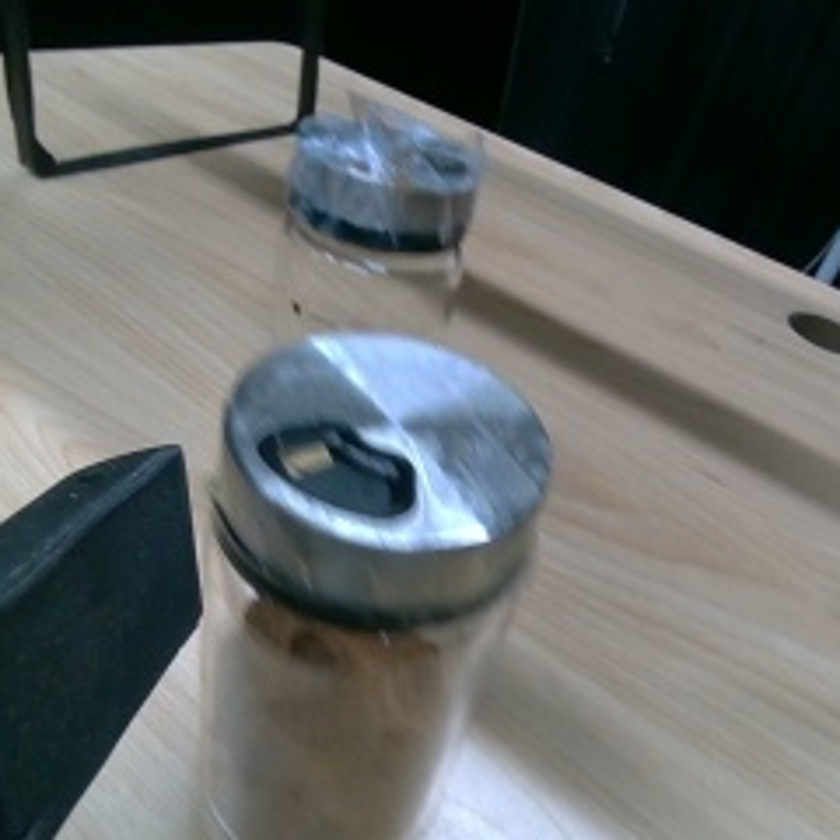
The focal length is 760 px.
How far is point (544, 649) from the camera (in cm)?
23.0
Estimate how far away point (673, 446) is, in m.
0.330
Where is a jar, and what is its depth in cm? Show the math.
Pixel: (383, 180)
Endpoints: (290, 217), (460, 239)
Apparent size = √((460 - 290)² + (239 - 217)²) = 171 px
Actual size ≈ 4.9 cm
Distance = focal length · actual size / apparent size = 760 · 4.9 / 171 = 21.8 cm
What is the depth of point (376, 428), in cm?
12.3
